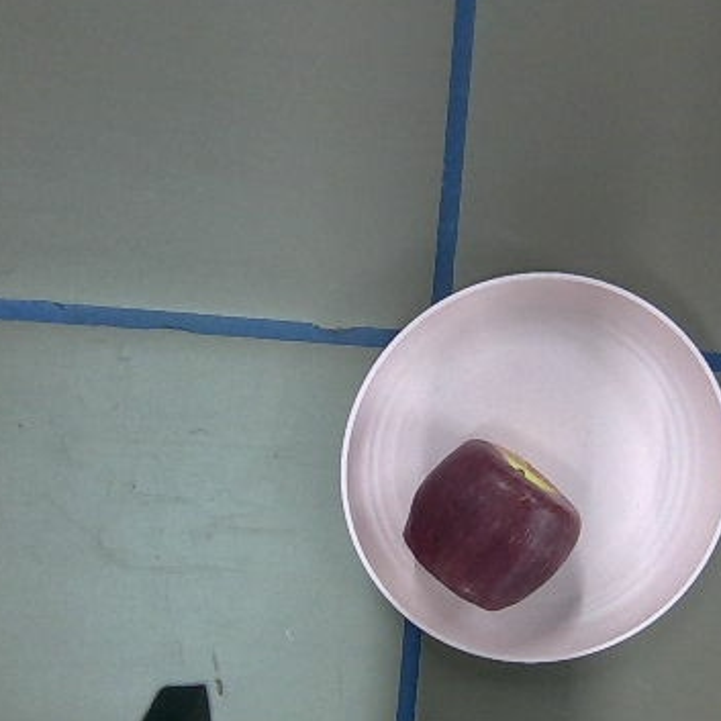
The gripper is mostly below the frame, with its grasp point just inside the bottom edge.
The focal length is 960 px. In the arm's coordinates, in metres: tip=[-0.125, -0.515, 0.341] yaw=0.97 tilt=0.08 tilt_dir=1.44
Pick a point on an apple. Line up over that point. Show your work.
Apple: at (495, 530)
Spot straight below the gripper: (417, 441)
Error right in the picture ≈ 0.031 m
Error up in the picture ≈ -0.030 m
Picture right, in the arm's axes = (cos(yaw), sin(yaw)) = (cos(0.97), sin(0.97)) = (0.565, 0.825)
Picture up, in the arm's axes = (-sin(yaw), cos(yaw)) = (-0.825, 0.565)
Move = error right * picture right + error up * picture up = 0.031 * (0.565, 0.825) + (-0.030) * (-0.825, 0.565) = (0.042, 0.009) m
Goal = tip + move = (-0.125, -0.515) + (0.042, 0.009) = (-0.083, -0.506) m
Length of the move = sqrt(0.042^2 + 0.009^2) = 0.043 m
Already lined up (within 0.02 m)? 0.043 >= 0.02, so no
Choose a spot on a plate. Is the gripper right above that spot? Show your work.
Plate: at (554, 366)
Spot straight below the gripper: (417, 441)
Error right in the picture ≈ 0.070 m
Error up in the picture ≈ 0.037 m
Picture right, in the arm's axes = (cos(yaw), sin(yaw)) = (cos(0.97), sin(0.97)) = (0.565, 0.825)
Picture up, in the arm's axes = (-sin(yaw), cos(yaw)) = (-0.825, 0.565)
Move = error right * picture right + error up * picture up = 0.070 * (0.565, 0.825) + 0.037 * (-0.825, 0.565) = (0.009, 0.079) m
Goal = tip + move = (-0.125, -0.515) + (0.009, 0.079) = (-0.116, -0.436) m
Length of the move = sqrt(0.009^2 + 0.079^2) = 0.080 m
Lined up (within 0.02 m)? 0.080 >= 0.02, so no
